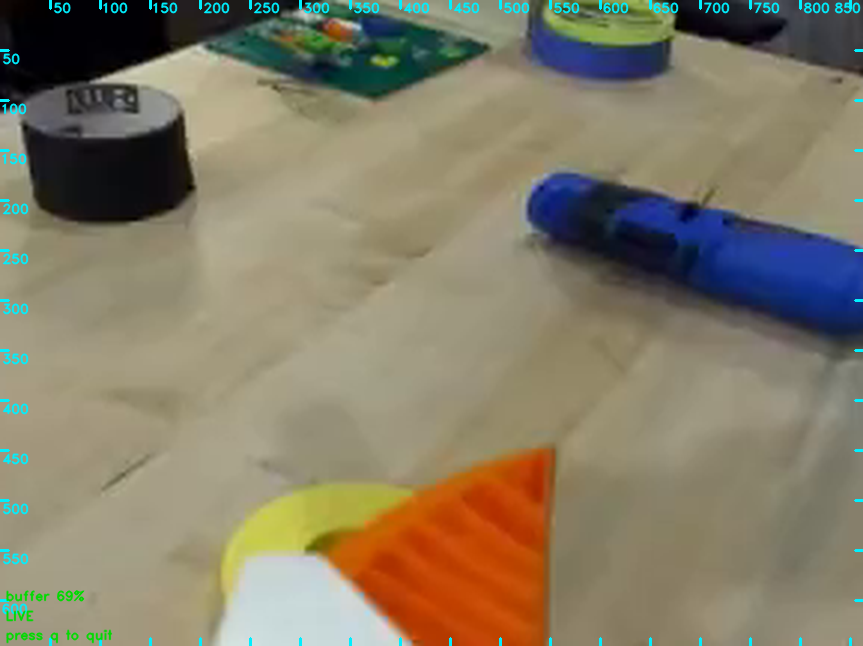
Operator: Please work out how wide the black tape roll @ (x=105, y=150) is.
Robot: Best guess: 8.2 cm.
